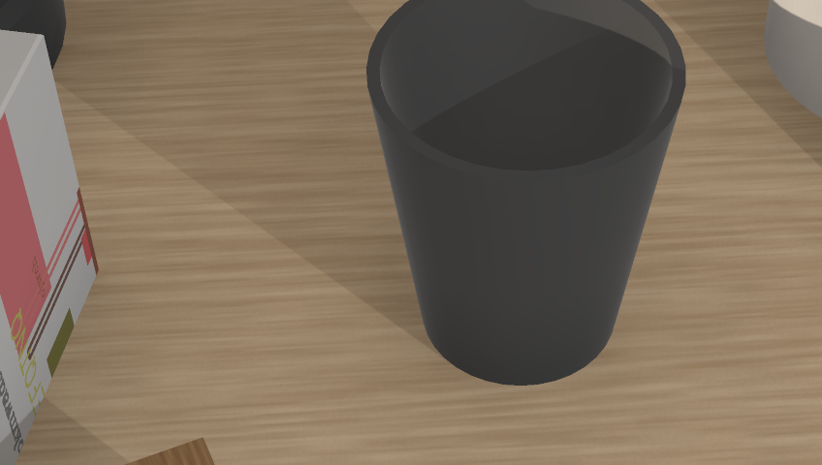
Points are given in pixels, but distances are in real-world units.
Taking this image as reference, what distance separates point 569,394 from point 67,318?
0.128 meters

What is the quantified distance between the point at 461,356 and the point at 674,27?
0.480ft

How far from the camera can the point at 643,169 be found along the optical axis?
37.9 centimetres

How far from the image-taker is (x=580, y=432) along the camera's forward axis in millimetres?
423

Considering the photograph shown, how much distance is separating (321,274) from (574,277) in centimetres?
8.7

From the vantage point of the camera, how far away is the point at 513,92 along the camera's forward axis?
433 millimetres

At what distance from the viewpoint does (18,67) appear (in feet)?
1.293

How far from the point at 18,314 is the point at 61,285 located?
0.088 ft

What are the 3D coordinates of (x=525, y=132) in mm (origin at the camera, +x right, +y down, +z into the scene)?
(29, -25, 440)

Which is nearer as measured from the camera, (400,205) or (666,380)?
(400,205)

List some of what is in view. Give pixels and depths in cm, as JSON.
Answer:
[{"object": "cup", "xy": [523, 105], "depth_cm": 43.5}]

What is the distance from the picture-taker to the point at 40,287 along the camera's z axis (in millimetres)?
421

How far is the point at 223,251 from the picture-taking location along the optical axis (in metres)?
0.466

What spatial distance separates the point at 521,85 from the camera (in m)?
0.431

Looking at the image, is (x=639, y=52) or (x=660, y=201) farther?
(x=660, y=201)

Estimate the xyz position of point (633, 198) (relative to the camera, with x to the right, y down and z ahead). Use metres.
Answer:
(0.049, -0.008, 0.386)

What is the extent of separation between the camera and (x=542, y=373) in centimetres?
42.9

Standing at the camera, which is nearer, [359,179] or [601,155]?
[601,155]
